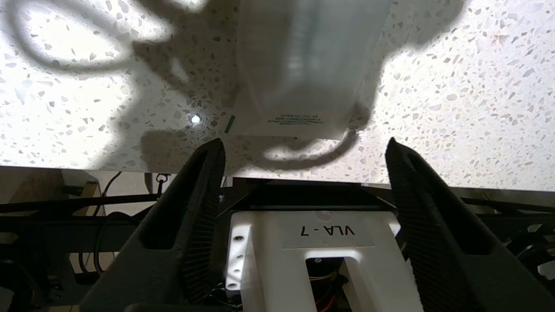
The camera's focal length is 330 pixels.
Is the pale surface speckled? Yes, the pale surface is covered in small specks.
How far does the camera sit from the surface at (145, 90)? 160 millimeters.
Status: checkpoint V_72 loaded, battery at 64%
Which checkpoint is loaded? The loaded checkpoint is V_72.
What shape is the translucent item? Roughly rectangular
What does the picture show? A robot gripper with two black fingers is over the edge of a speckled pale surface, where a translucent packet with small printed text lies.
